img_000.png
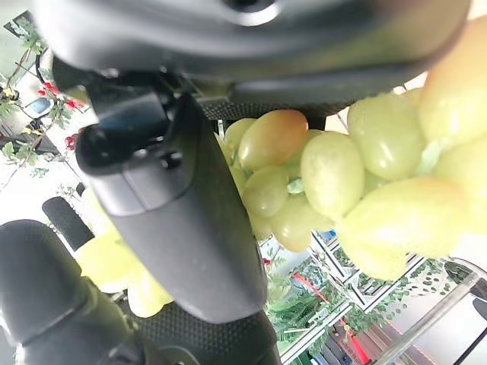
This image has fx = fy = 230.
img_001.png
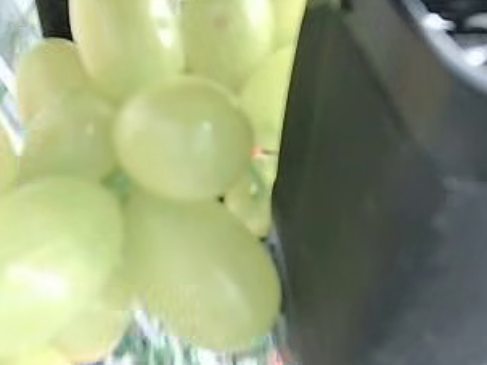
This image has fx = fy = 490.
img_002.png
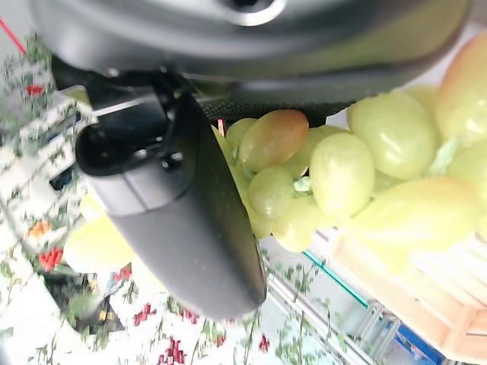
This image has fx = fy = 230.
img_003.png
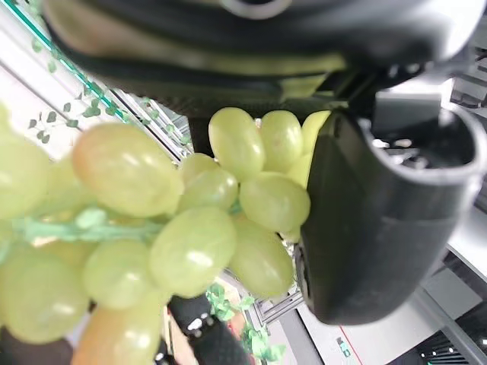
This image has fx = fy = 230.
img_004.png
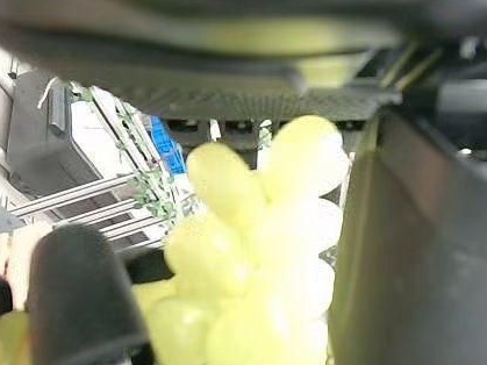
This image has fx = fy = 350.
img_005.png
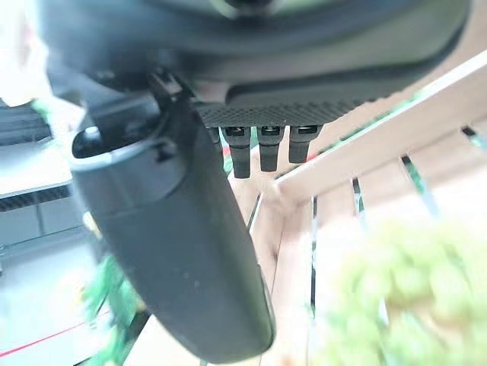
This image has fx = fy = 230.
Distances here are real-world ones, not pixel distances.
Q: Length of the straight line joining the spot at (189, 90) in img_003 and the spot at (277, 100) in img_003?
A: Approximately 2.5 cm.
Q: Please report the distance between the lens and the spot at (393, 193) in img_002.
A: Estimated at 7.9 cm.
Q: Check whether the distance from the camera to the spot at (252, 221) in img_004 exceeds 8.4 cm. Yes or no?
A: yes
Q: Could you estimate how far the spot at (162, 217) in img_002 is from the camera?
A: Approximately 6.1 cm.
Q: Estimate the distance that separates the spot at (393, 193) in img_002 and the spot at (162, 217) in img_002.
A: 7.7 cm or so.
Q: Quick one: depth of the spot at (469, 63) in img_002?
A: 6.5 cm or so.
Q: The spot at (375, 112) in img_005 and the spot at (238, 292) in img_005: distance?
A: Somewhere around 30.6 cm.
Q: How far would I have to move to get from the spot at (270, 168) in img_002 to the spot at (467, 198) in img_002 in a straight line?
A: Looks like 6.3 cm.
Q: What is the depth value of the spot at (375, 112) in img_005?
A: Close to 29.1 cm.
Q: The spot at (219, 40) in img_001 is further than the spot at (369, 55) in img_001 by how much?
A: 3.9 cm farther.
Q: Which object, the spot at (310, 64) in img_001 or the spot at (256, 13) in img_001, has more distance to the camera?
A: The spot at (256, 13) in img_001 is more distant.
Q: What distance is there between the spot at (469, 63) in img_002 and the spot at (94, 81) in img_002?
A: Around 10.2 cm.
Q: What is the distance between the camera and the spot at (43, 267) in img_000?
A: Its depth is about 7.6 cm.
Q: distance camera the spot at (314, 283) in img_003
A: It's roughly 8.0 cm from the lens.
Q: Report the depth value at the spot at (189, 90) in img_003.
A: 6.0 cm, roughly.
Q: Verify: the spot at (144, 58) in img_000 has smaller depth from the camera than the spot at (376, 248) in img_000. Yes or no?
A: yes
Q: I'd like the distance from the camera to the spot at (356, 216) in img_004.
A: I'd say 6.9 cm.
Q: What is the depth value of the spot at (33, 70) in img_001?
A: Depth: 11.5 cm.
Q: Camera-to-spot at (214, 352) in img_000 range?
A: It's roughly 10.3 cm from the lens.
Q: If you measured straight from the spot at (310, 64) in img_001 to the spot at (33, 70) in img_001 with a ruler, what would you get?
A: About 7.7 cm apart.
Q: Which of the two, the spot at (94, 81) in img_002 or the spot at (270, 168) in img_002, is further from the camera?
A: The spot at (270, 168) in img_002, by depth.
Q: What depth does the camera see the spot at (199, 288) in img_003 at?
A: 7.7 cm from the camera.
